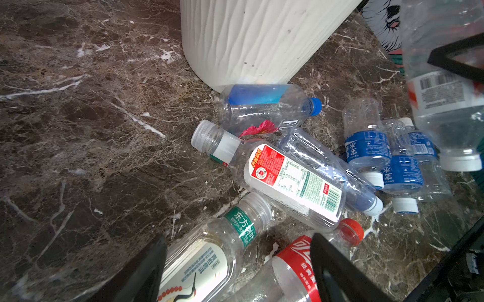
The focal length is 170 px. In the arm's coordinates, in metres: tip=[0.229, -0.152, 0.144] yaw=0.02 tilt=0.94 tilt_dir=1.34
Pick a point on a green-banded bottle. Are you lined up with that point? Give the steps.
Green-banded bottle: at (207, 258)
Spot straight below the gripper: (209, 238)
Offset right in the image ≈ -0.002 m
Offset up in the image ≈ -0.016 m
Image right, in the arm's axes = (cos(yaw), sin(yaw)) = (cos(0.02), sin(0.02)) = (1.000, 0.020)
Image up, in the arm's axes = (-sin(yaw), cos(yaw)) = (-0.020, 1.000)
Move = offset right × image right + offset up × image up = -0.002 × (1.000, 0.020) + (-0.016) × (-0.020, 1.000) = (-0.002, -0.016) m
New position = tip + move = (0.229, -0.152) + (-0.002, -0.016) = (0.227, -0.168) m
Length of the move = √((-0.002)² + (-0.016)²) = 0.016 m
Lined up (within 0.02 m)? 0.016 < 0.02, so yes
